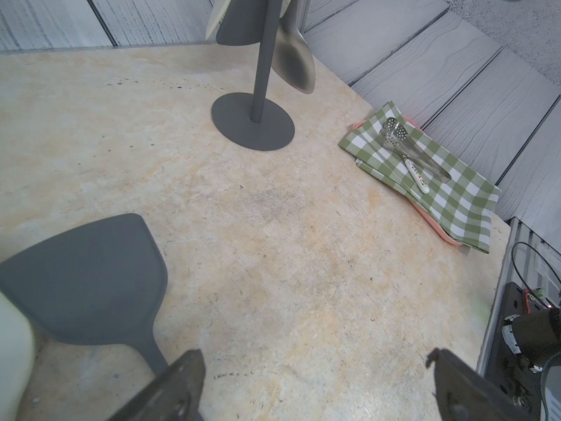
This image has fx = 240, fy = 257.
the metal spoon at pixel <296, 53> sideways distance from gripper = left by 0.8 inches
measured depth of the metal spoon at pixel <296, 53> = 13.0 inches
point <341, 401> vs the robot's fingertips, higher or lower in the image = lower
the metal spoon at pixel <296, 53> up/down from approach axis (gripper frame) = up by 5.4 inches
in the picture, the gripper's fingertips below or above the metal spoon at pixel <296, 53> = below
